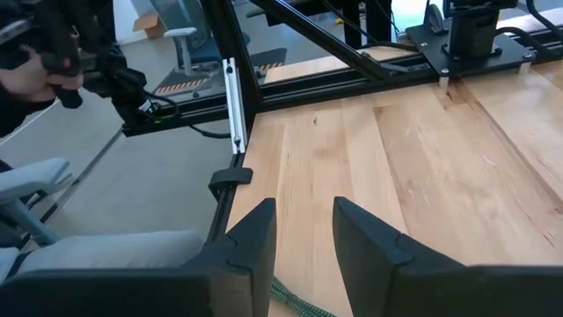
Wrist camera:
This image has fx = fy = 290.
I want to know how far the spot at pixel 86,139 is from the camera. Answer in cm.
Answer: 261.1 centimeters
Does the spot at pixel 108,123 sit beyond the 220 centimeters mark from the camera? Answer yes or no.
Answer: yes
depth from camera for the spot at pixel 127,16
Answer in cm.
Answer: 479.2 centimeters
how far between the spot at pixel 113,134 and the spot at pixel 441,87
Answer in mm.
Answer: 2735 millimeters
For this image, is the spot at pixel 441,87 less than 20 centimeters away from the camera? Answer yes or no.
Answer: no
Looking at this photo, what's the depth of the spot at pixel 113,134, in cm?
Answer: 254.5 centimeters
